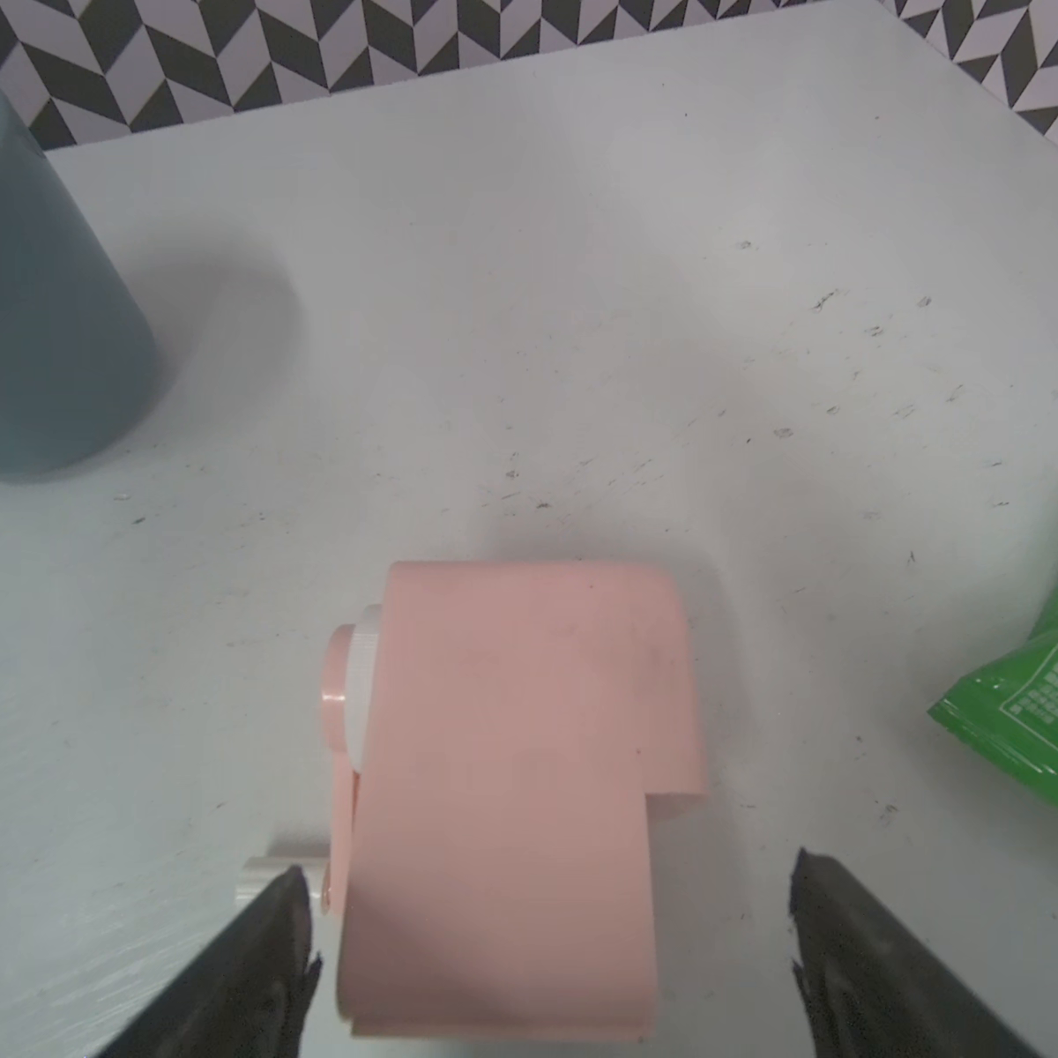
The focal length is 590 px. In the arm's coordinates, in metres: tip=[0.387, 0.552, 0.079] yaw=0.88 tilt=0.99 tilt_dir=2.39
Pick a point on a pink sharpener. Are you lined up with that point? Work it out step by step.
Pink sharpener: pixel (515, 733)
Going straight down, the gripper lands at: (535, 891)
Gap right in the image ≈ -0.002 m
Gap up in the image ≈ 0.023 m
Image right, in the arm's axes = (cos(yaw), sin(yaw)) = (cos(0.88), sin(0.88)) = (0.637, 0.771)
Image up, in the arm's axes = (-sin(yaw), cos(yaw)) = (-0.771, 0.637)
Move = gap right × image right + gap up × image up = -0.002 × (0.637, 0.771) + 0.023 × (-0.771, 0.637) = (-0.019, 0.013) m
Goal = tip + move = (0.387, 0.552) + (-0.019, 0.013) = (0.368, 0.565) m
Distance to move = √((-0.019)² + 0.013²) = 0.023 m
Lined up (within 0.02 m)? 0.023 ≥ 0.02, so no
